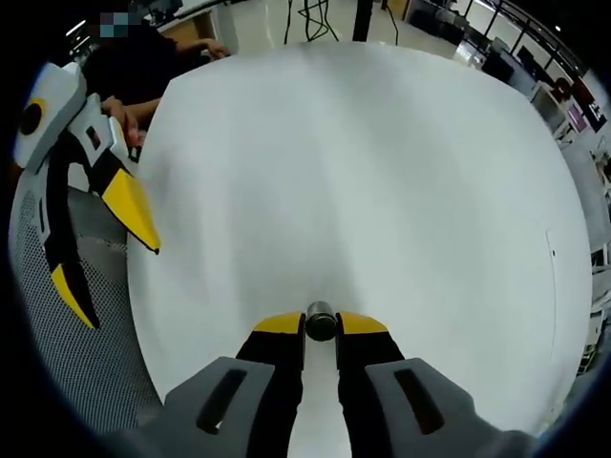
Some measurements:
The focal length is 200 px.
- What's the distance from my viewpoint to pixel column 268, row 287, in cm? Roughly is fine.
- ~14 centimetres.
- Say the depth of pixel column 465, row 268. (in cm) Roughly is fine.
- ~14 centimetres.
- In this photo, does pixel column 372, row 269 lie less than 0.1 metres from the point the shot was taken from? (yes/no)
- No.
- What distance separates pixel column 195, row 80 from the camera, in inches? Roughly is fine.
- ~9 inches.
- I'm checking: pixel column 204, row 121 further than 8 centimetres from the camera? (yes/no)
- Yes.
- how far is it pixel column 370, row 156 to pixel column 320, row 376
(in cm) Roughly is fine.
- ~19 centimetres.
